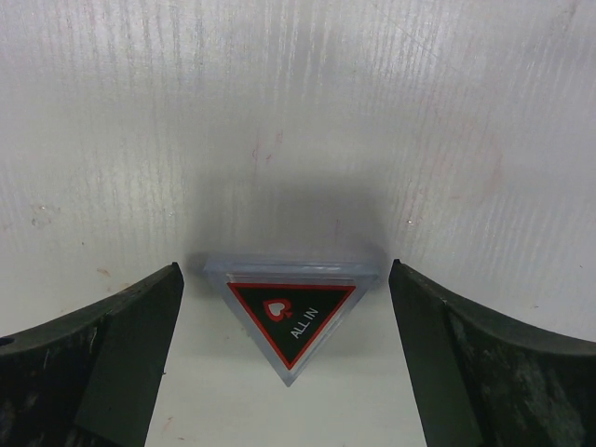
Q: how far are the fingertips from the dark triangular token at column 291, row 314? Roughly is fine. Answer in a sentence.
The dark triangular token at column 291, row 314 is located 20 mm from the end effector's fingertips.
